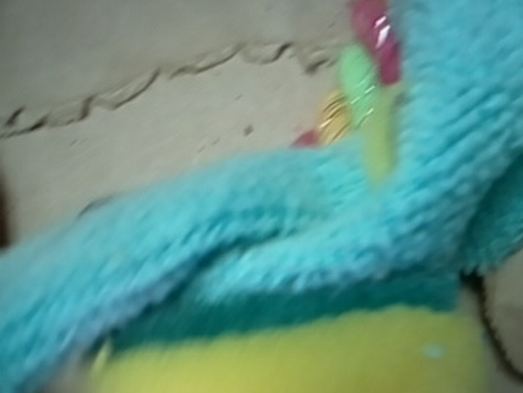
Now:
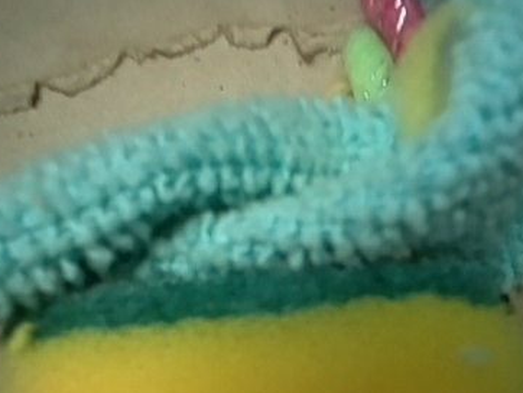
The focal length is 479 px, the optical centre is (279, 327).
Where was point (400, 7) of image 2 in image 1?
[381, 27]
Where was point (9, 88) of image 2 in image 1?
[64, 103]
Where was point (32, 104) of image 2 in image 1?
[83, 116]
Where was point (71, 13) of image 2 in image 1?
[113, 38]
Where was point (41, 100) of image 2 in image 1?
[90, 112]
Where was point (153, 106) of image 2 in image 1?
[183, 114]
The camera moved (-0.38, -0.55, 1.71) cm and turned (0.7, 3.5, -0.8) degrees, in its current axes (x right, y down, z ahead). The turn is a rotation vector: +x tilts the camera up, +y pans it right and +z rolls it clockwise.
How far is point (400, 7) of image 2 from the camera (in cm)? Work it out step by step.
Same point in image 1: (381, 27)
Lens distortion: too large to triangulate
Depth ≈ 6.8 cm
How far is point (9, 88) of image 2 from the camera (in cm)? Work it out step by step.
Same point in image 1: (64, 103)
Lens distortion: too large to triangulate
Depth ≈ 8.6 cm
